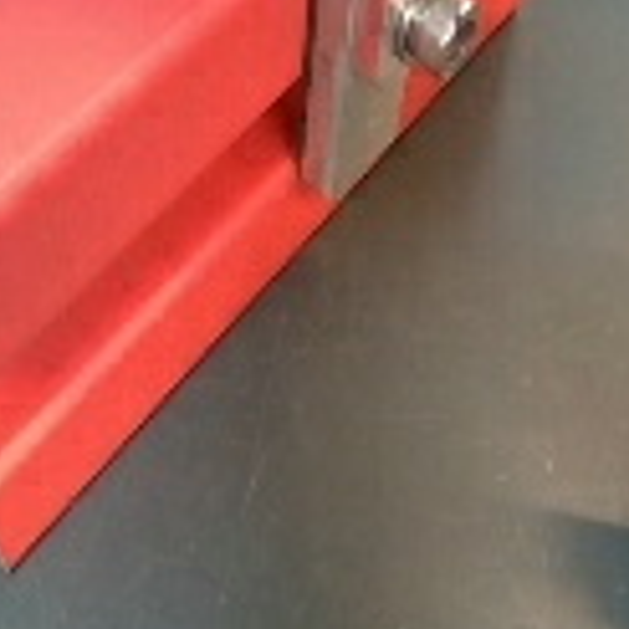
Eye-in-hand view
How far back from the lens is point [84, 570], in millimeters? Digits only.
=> 134
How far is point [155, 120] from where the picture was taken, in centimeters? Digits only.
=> 11.1
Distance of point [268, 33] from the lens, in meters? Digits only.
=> 0.122
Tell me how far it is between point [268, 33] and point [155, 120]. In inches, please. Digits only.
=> 0.9
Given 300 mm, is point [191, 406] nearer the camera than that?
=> yes
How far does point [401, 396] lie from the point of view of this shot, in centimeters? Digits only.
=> 15.1
